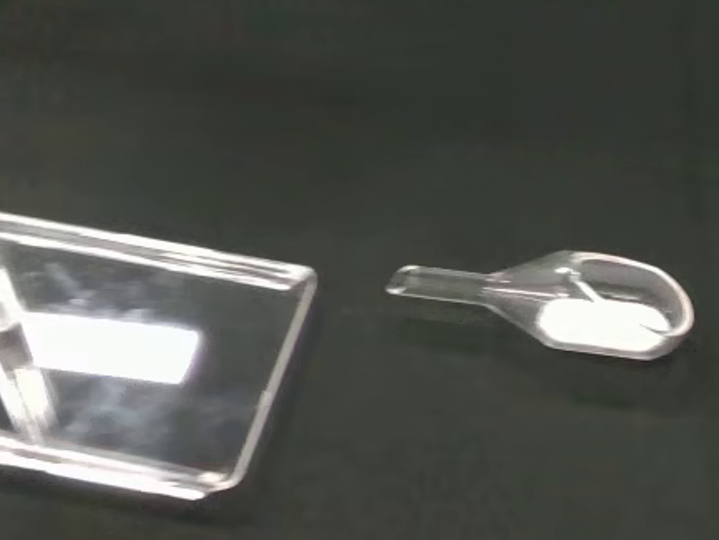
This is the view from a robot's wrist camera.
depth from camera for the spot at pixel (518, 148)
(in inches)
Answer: Close to 17.3 inches.
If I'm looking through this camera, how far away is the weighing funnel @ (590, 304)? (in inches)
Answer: Close to 14.0 inches.
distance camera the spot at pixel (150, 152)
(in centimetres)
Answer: Roughly 43.7 centimetres.
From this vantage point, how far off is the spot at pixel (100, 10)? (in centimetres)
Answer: It's about 51.0 centimetres away.
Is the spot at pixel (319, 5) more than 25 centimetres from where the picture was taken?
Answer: Yes
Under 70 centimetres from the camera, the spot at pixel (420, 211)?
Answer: Yes
